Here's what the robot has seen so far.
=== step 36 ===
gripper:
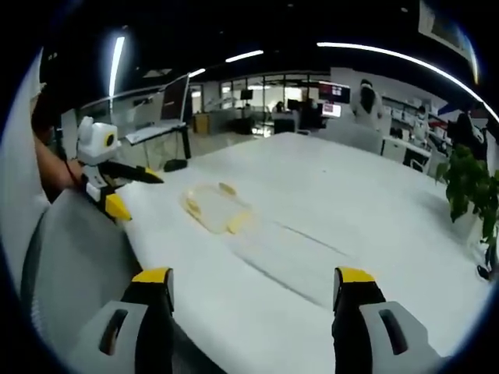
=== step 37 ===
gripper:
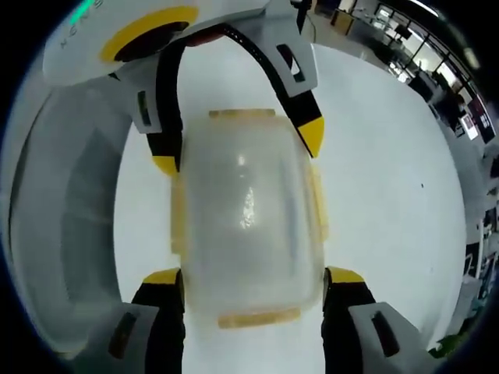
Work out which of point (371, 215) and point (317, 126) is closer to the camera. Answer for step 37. Point (317, 126)
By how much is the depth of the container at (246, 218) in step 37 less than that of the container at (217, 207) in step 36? 21.3 centimetres
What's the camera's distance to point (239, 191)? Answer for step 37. 16.4 centimetres
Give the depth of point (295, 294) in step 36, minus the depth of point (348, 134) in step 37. -4.1 centimetres
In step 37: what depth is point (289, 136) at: 18.0 centimetres
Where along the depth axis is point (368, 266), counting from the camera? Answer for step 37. 17.6 centimetres
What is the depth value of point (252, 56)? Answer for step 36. 407.4 centimetres
